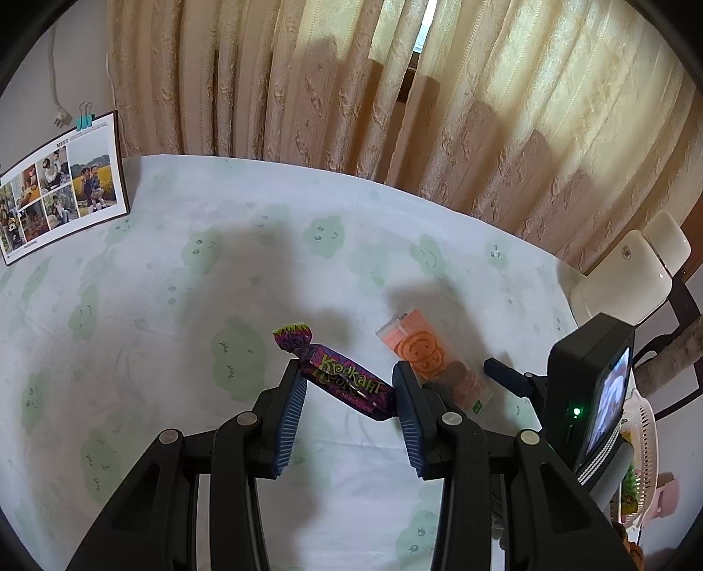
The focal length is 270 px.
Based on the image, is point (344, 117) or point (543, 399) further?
point (344, 117)

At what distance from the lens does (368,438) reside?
0.603 feet

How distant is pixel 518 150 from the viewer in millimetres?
565

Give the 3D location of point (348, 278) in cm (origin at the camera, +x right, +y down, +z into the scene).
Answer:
(-0.2, -2.0, 26.5)

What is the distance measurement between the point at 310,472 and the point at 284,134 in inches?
32.05

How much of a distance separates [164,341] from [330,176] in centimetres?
25.7

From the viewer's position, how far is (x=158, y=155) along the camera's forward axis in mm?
285

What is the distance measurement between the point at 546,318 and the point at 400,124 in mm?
635

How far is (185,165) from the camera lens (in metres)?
0.29

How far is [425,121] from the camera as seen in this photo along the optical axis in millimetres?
614

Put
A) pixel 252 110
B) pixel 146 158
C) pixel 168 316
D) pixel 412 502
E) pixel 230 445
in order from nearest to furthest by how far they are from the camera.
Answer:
pixel 230 445, pixel 412 502, pixel 168 316, pixel 146 158, pixel 252 110

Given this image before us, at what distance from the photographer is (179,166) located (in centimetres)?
29.0

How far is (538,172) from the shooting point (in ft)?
2.14

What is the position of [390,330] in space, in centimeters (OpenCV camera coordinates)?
(3.6, 2.8, 24.0)

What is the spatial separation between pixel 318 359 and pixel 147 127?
1070mm

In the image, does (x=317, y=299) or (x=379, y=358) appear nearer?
(x=379, y=358)

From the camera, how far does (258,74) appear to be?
484mm
